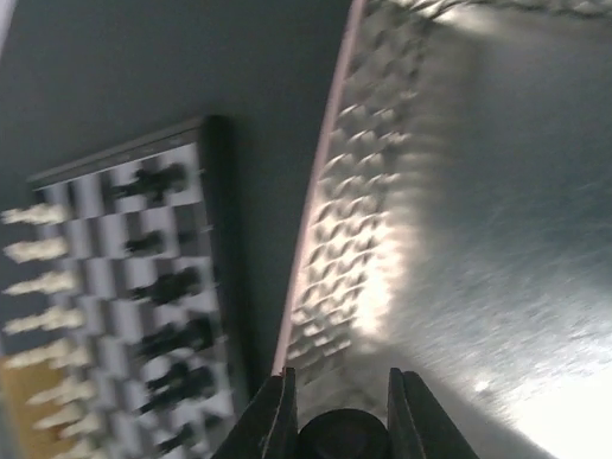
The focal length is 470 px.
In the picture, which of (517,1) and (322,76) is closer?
(517,1)

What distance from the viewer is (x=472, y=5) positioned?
16.2cm

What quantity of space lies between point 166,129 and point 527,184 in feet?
0.67

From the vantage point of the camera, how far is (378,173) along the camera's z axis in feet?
0.61

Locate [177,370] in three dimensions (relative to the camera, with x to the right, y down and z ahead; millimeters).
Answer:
(-82, 90, 298)

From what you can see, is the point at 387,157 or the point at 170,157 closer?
the point at 387,157

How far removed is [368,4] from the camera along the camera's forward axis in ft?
0.45

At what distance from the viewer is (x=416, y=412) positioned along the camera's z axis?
0.232 ft

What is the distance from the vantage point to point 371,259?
20.5cm

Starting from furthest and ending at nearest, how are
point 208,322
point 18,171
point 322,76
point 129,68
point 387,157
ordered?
point 18,171 > point 129,68 > point 208,322 > point 322,76 > point 387,157

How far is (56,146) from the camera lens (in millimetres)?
431

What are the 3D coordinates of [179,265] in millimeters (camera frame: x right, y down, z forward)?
(-77, 22, 286)

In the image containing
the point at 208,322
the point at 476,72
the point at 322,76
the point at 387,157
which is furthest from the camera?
the point at 208,322

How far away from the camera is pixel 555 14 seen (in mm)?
144

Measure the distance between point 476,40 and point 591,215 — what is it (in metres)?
0.07

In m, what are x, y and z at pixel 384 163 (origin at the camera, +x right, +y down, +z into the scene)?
(0.032, -0.027, 0.188)

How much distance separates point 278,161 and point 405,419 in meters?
0.18

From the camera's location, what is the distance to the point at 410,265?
192 mm

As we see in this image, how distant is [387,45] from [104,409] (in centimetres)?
37.9

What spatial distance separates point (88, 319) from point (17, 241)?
0.742 ft

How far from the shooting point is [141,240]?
1.027 ft

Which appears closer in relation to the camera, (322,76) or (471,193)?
(471,193)

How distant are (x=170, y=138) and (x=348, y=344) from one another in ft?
0.52
